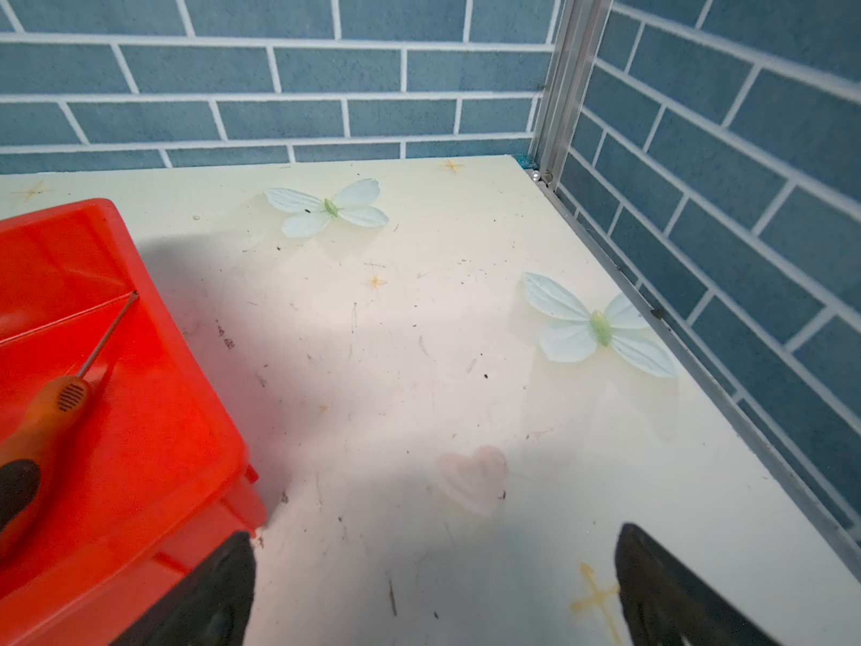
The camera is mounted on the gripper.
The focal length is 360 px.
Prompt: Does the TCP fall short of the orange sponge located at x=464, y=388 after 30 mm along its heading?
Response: I don't see the orange sponge anywhere in the frame.

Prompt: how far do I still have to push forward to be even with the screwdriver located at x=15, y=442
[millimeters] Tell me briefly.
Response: 53 mm more.

